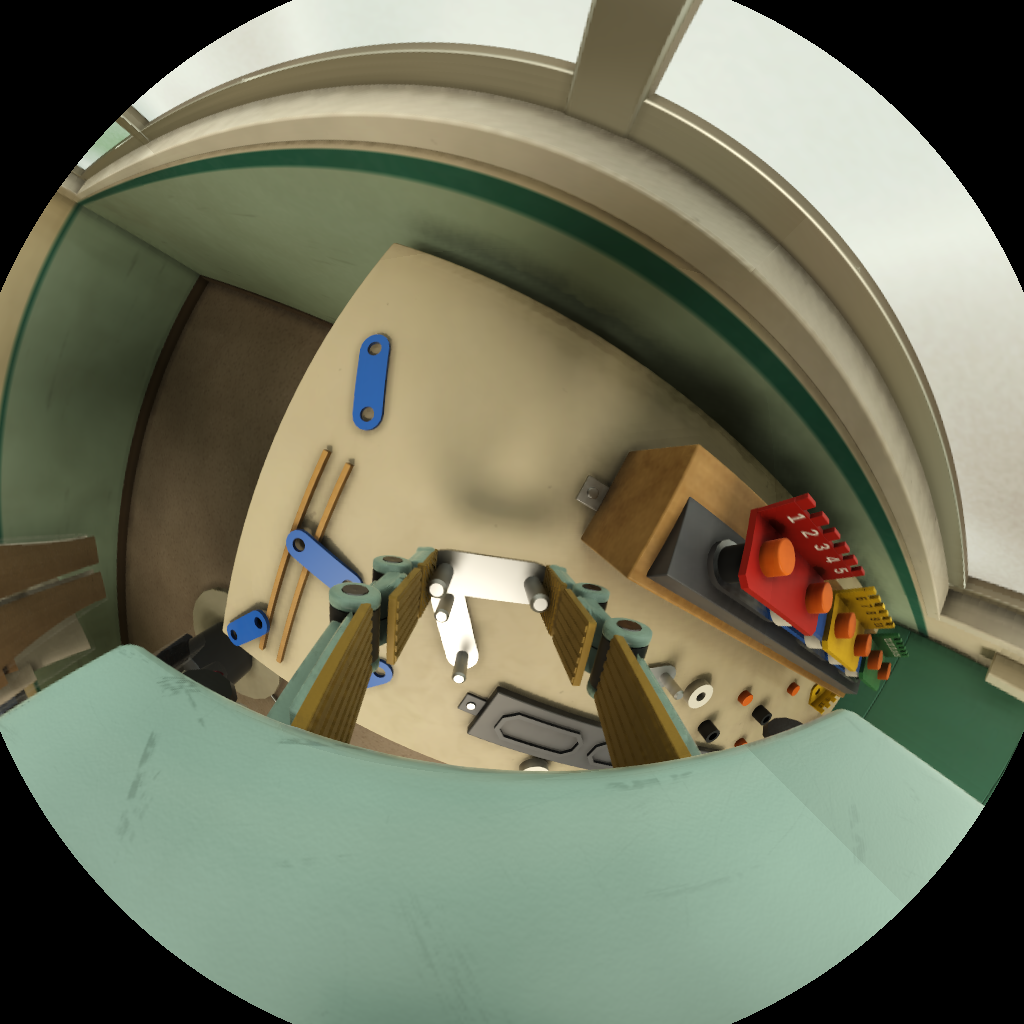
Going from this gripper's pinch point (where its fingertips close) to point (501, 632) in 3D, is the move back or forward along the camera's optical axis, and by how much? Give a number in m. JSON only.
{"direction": "forward", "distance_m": 0.102}

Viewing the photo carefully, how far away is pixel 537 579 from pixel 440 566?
0.211 ft

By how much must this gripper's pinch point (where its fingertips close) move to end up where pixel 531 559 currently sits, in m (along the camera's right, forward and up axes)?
(0.030, 0.095, 0.006)

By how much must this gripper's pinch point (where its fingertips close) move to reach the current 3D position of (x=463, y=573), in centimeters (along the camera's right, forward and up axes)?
(-1.9, 2.8, 0.6)

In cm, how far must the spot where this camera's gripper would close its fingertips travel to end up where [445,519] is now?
10.5

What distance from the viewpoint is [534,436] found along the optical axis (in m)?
0.275

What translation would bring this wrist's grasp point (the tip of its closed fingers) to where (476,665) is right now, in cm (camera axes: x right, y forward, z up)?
(-2.1, 10.5, -10.0)

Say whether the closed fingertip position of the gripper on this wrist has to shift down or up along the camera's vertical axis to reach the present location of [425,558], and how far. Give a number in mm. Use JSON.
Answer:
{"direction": "up", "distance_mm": 21}

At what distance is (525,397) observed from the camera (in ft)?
0.889

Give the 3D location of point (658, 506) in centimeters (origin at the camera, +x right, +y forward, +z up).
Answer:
(8.6, 18.6, 0.3)

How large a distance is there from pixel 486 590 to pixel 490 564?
0.061 ft

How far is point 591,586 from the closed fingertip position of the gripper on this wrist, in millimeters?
60

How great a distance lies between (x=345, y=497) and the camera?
0.896ft

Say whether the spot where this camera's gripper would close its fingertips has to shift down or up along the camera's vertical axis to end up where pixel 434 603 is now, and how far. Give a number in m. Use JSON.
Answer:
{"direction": "down", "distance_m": 0.033}

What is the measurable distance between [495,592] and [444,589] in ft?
0.165

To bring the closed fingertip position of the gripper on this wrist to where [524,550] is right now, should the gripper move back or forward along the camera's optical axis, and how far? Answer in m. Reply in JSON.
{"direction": "forward", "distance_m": 0.093}

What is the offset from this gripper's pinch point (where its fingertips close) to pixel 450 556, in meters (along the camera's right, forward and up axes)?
(-0.028, 0.027, 0.018)

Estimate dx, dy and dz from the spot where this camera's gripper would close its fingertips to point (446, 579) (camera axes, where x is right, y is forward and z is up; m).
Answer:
(-0.025, -0.002, 0.008)

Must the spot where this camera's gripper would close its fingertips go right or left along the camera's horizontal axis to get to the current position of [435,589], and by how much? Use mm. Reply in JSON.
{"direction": "left", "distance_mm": 30}

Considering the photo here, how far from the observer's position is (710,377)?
26.7cm
